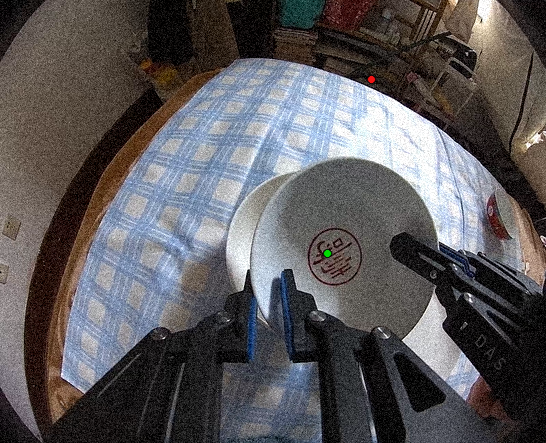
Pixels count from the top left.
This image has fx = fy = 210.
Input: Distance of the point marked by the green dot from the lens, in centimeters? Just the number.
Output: 14
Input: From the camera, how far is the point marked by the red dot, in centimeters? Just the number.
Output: 78
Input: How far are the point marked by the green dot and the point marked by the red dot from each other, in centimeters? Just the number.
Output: 107
